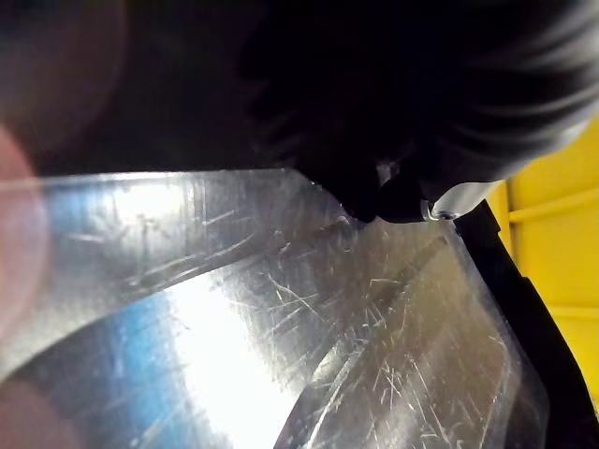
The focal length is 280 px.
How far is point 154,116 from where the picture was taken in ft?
0.194

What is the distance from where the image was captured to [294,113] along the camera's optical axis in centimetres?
7.9

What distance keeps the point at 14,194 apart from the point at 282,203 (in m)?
0.054

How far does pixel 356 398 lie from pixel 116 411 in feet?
0.195

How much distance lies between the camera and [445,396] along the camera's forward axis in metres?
0.108

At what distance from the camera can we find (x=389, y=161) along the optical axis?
9.7cm

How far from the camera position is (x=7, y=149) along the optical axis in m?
0.047

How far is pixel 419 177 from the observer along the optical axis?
75 mm

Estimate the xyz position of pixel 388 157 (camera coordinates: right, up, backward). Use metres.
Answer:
(0.027, 0.025, -0.094)

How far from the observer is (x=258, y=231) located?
73 mm

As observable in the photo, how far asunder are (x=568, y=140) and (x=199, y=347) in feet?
0.300

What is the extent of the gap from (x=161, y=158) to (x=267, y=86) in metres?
0.030

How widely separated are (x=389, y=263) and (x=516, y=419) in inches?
4.74

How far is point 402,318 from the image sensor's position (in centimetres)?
10.7

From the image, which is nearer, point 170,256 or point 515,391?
point 170,256

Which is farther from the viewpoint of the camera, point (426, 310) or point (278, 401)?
point (426, 310)

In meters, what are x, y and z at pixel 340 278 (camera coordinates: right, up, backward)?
(0.011, -0.014, -0.091)

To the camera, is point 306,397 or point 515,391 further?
point 515,391

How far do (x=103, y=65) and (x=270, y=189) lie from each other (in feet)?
0.140

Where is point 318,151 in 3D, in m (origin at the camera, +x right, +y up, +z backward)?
(0.004, 0.028, -0.096)

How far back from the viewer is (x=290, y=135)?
84mm
